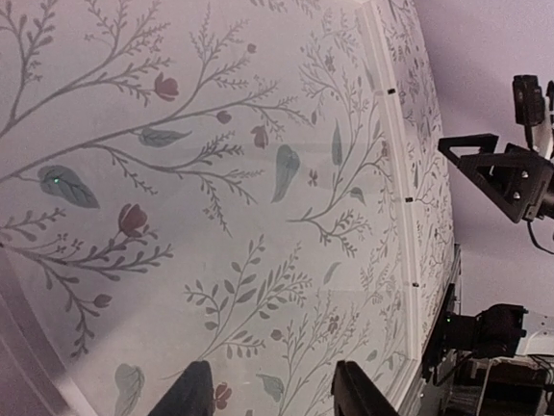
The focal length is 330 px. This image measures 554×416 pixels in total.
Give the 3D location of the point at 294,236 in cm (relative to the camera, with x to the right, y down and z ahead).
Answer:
(1.0, 1.6, 18.2)

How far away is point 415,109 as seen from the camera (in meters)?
0.377

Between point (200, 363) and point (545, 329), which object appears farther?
point (545, 329)

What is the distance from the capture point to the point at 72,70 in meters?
0.089

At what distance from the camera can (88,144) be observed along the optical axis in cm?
9.5

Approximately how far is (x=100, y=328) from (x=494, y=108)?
2.075 ft

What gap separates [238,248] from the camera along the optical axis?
5.86 inches

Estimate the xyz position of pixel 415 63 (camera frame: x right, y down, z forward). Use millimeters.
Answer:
(194, -201, 399)

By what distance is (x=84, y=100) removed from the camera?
0.093m

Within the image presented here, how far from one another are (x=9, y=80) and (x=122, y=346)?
3.88 inches

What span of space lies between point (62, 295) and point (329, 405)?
0.689ft

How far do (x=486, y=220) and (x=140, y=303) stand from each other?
671 mm

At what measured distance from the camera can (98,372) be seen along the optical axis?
9.5 cm

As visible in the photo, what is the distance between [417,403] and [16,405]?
55.6cm

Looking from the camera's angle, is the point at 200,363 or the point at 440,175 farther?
the point at 440,175

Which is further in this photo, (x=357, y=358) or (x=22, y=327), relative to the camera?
(x=357, y=358)

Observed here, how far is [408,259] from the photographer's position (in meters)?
0.338

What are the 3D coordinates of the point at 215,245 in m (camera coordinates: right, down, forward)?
(-0.026, 0.016, 0.139)

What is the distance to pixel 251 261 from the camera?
6.10 inches

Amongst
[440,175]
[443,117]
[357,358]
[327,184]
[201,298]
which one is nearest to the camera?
[201,298]

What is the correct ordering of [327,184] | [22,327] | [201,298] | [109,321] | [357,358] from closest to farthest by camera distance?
[22,327] → [109,321] → [201,298] → [327,184] → [357,358]

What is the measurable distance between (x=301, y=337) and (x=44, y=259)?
0.490ft

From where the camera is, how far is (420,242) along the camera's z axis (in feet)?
1.257
